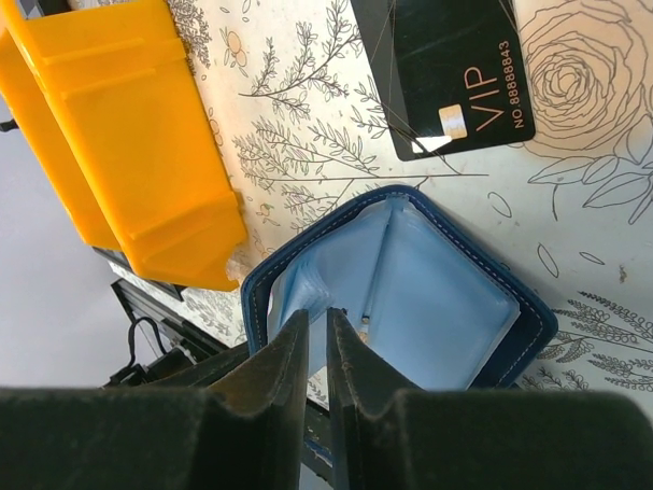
Which vertical rule-of-thirds line is the card holder @ column 445, row 315 nearer to: right or left? Answer: Right.
From the camera's perspective, if the gripper moves sideways to knock the VIP credit card @ column 443, row 56 aside, is the gripper side closest to the VIP credit card @ column 443, row 56 its left or right? Answer: Right.
With the camera held level facing north, which way from centre lies the VIP credit card @ column 443, row 56, east or west? Answer: East.
